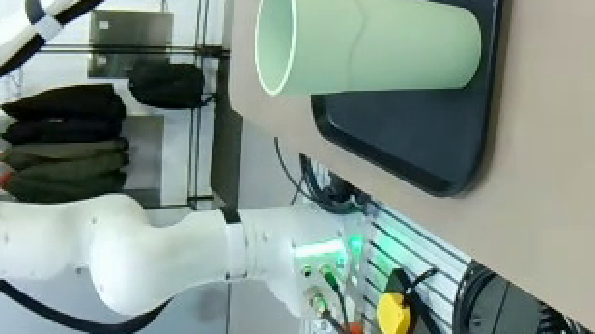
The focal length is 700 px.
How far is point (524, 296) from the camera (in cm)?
70.1
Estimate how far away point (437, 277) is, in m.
0.87
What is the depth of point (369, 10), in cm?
47.9
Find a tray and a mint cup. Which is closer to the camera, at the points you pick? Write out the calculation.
Tray: at (425, 138), depth: about 61.1 cm
Mint cup: at (331, 37), depth: about 46.0 cm
Compare the depths: 46.0 < 61.1
Closer: mint cup
